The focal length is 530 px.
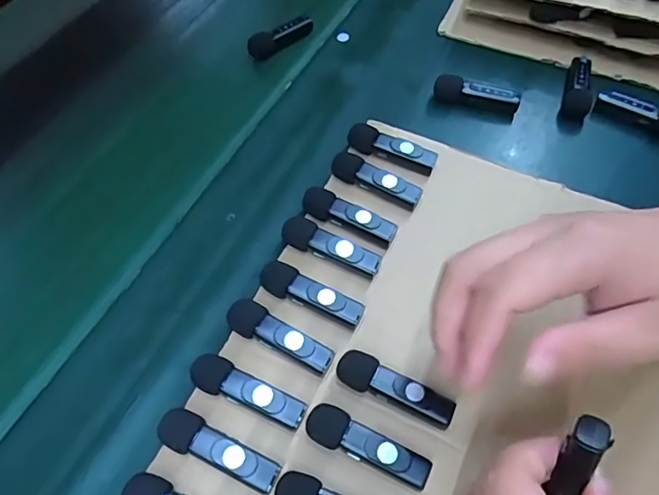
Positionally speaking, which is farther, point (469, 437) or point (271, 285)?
point (271, 285)

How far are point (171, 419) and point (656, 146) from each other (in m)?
0.38

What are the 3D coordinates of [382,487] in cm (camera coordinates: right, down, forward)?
(2.7, 12.1, 26.7)

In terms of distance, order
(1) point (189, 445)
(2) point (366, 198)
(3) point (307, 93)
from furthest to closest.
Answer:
(3) point (307, 93), (2) point (366, 198), (1) point (189, 445)

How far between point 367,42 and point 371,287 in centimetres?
24.3

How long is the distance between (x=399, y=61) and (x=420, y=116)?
0.216 feet

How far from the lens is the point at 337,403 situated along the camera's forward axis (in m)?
0.29

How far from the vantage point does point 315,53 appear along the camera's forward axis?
460 mm

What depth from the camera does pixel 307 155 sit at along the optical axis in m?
0.38

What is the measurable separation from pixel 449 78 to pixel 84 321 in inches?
12.29

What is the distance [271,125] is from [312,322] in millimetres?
173

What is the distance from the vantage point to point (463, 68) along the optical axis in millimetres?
437

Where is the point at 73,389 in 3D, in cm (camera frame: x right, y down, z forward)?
(-14.4, 8.0, 29.9)

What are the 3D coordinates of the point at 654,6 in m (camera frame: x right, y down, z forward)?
(0.248, -0.184, 0.405)

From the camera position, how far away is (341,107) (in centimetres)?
40.7

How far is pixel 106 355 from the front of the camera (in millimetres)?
308

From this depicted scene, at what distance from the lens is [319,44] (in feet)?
1.53

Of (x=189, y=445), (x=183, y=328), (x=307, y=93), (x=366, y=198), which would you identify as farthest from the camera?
(x=307, y=93)

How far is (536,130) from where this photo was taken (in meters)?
0.41

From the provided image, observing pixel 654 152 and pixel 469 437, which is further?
pixel 654 152

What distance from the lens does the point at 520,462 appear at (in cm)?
19.6

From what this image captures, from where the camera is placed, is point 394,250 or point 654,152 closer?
point 394,250

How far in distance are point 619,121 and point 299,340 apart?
0.30 m
